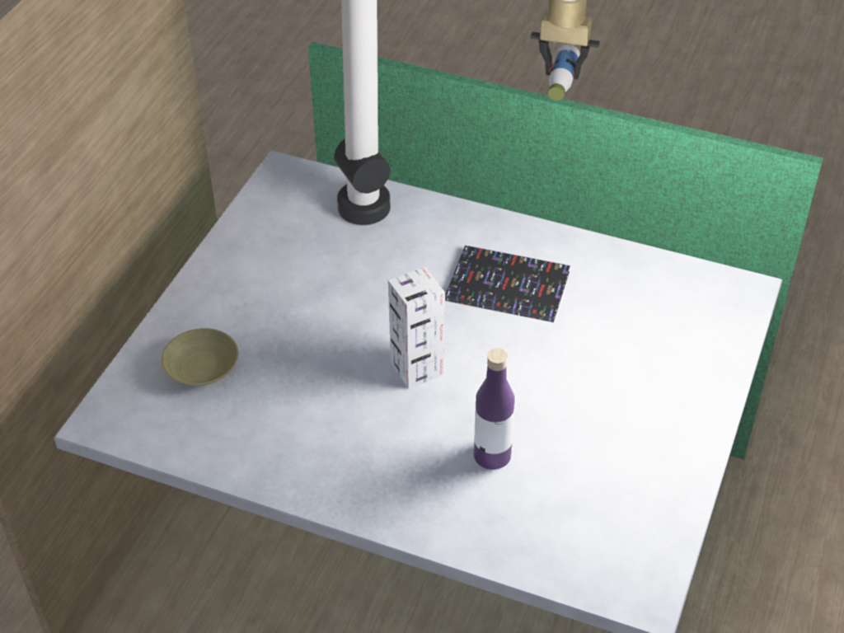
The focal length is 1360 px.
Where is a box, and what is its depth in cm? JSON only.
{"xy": [416, 327], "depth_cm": 215.2}
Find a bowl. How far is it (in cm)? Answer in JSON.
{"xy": [199, 356], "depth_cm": 229.5}
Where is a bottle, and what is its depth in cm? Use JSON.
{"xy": [563, 72], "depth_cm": 254.4}
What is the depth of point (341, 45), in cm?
426.4
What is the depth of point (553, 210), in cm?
280.7
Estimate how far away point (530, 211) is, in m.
2.832
